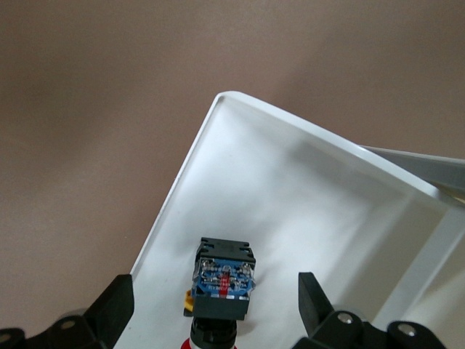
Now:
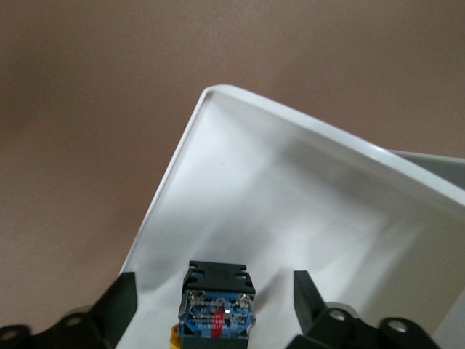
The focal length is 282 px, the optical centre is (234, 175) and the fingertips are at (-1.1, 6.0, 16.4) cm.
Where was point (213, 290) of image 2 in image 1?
[221, 258]
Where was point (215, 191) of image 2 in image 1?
[224, 178]
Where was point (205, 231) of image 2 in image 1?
[215, 212]
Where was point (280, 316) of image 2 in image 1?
[276, 286]
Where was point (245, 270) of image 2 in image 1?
[248, 246]
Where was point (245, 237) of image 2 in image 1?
[249, 218]
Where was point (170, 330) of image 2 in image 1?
[185, 293]
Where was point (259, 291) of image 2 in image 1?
[259, 264]
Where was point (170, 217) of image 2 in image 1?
[186, 200]
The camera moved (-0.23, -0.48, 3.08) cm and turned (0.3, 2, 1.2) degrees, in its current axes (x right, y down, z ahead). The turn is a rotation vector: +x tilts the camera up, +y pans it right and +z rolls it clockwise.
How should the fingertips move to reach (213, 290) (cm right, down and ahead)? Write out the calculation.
Same point in image 1: (221, 258)
Lens distortion: small
With the camera's turn undone = (221, 258) rotated by (-0.3, -2, -1.2) degrees = (213, 260)
Disparity in y = 260 − 290 = -30 px
Pixels from centre = 260 − 175 = 85 px
Depth = (focal length × move down − pixels from centre × move ahead) / disparity = (282 × (-0.48) − 85 × 3.08) / (-30) = (-135.36 − 261.8) / (-30) = -397.16 / (-30) = 13.2 cm
Right of the camera = (x − centre x) × depth / focal length = (213 − 234) × 13.2 / 282 = -1.0 cm
Down from the camera = (y − centre y) × depth / focal length = (290 − 175) × 13.2 / 282 = 5.4 cm
Offset = (right, down, depth) − fingertips = (-1.0, 5.4, 13.2) − (-1.1, 6.0, 16.4) = (0.1, -0.6, -3.2) cm
Between the fingers? maybe
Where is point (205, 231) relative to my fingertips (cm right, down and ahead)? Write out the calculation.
Same point in image 1: (215, 212)
Lens distortion: small
With the camera's turn undone = (215, 212) rotated by (-0.3, -2, -1.2) degrees = (206, 214)
Disparity in y = 214 − 231 = -17 px
Pixels from centre = 214 − 175 = 39 px
Depth = (focal length × move down − pixels from centre × move ahead) / disparity = (282 × (-0.48) − 39 × 3.08) / (-17) = (-135.36 − 120.12) / (-17) = -255.48 / (-17) = 15.0 cm
Right of the camera = (x − centre x) × depth / focal length = (205 − 234) × 15.0 / 282 = -1.5 cm
Down from the camera = (y − centre y) × depth / focal length = (231 − 175) × 15.0 / 282 = 3.0 cm
Offset = (right, down, depth) − fingertips = (-1.5, 3.0, 15.0) − (-1.1, 6.0, 16.4) = (-0.4, -3.0, -1.4) cm
Between the fingers? no
